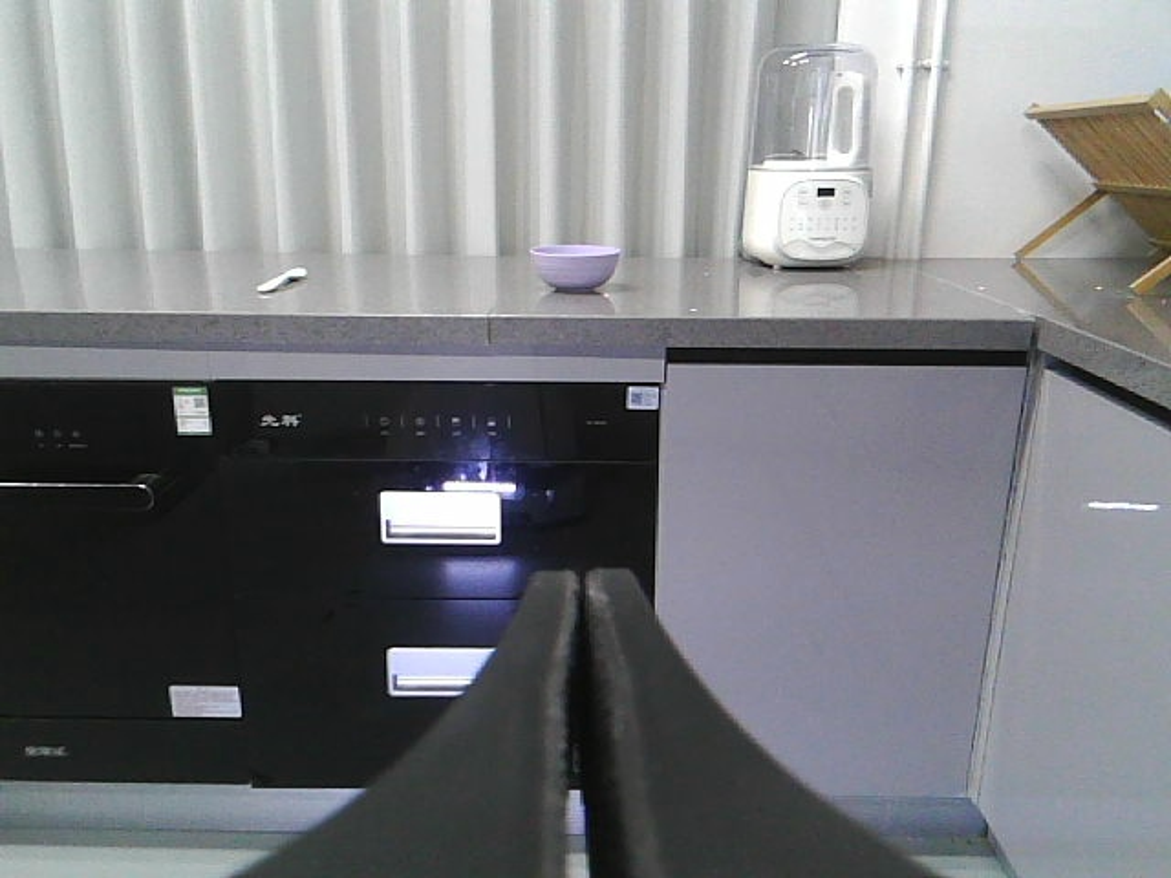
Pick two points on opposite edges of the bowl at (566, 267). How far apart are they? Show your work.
Real span ≈ 11.8 cm
Opposite edges: (535, 267), (615, 267)
Span in the image = 615 - 535 = 80 px
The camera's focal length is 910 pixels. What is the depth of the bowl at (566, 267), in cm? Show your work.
Distance = focal length · real span / span in the image = 910 · 11.8 / 80 = 134.2 cm
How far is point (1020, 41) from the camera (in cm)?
160.5
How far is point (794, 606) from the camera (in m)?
1.24
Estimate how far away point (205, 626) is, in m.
1.27
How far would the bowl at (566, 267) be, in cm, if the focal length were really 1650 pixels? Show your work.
Distance = focal length · real span / span in the image = 1650 · 11.8 / 80 = 243.4 cm
